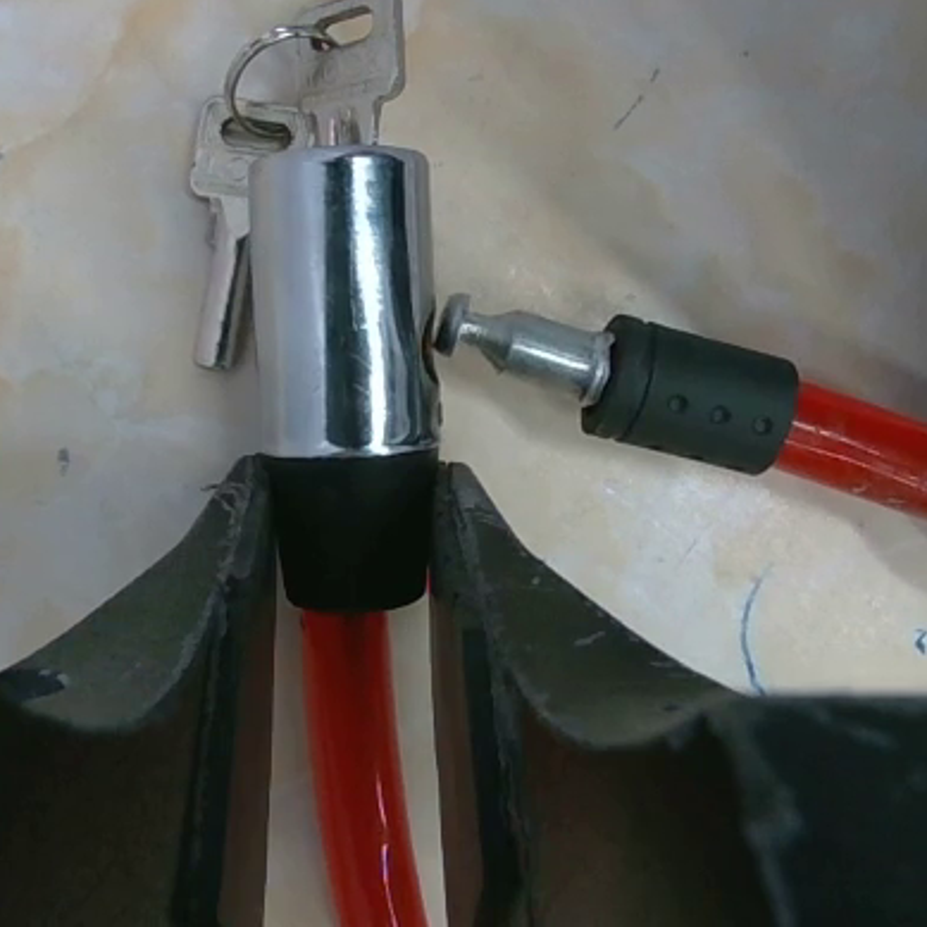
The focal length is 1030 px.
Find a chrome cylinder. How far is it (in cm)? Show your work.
Location: (337, 198)
Edge pixels: (336, 149), (349, 456)
Size in the image = sqrt((349 - 336)^2 + (456 - 149)^2) = 307 px
Actual size ≈ 3.9 cm
Distance from the camera = focal length * actual size / size in the image = 1030 * 3.9 / 307 = 13.1 cm
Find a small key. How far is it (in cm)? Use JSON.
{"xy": [351, 75], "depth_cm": 15.2}
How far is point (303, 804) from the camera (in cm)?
15.2
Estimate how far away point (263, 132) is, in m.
0.155
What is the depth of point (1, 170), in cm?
15.5
